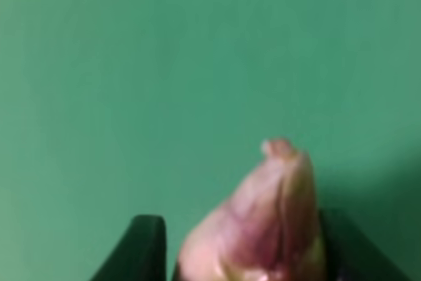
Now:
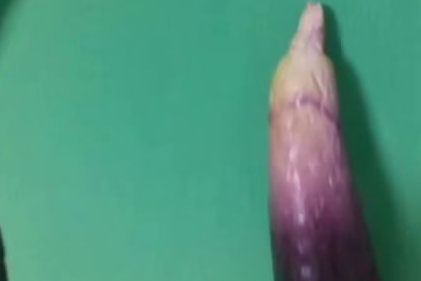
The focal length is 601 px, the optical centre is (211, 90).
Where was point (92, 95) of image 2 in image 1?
[60, 77]
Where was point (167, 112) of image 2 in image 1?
[180, 104]
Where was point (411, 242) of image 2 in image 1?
out of view
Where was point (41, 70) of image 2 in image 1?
out of view
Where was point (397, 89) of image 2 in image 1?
out of view
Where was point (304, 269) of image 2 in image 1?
out of view
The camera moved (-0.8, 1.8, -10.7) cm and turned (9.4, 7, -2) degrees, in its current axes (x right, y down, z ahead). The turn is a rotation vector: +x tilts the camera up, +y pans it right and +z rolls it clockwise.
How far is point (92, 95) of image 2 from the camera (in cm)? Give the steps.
In image 1: (60, 77)
Lens distortion: small
With the camera's turn undone = (60, 77) rotated by (-9.4, -7, 2) degrees = (-24, 171)
Shift in x = -24 - 92 = -116 px
Pixels from centre = -24 - 211 = -235 px
Depth = (focal length * move right - pixels from centre * move ahead) / shift = (601 * (-0.8) - (-235) * (-10.7)) / (-116) = (-480.8 - 2514.5) / (-116) = -2995.3 / (-116) = 25.8 cm
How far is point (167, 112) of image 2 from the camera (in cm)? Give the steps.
In image 1: (180, 104)
Lens distortion: small
With the camera's turn undone = (180, 104) rotated by (-9.4, -7, 2) degrees = (102, 203)
Shift in y = 203 - 112 = 91 px
Pixels from centre = 203 - 90 = 113 px
Depth = (focal length * move down - pixels from centre * move ahead) / shift = (601 * 1.8 - 113 * (-10.7)) / 91 = (1081.8 - (-1209.1)) / 91 = 2290.9 / 91 = 25.2 cm
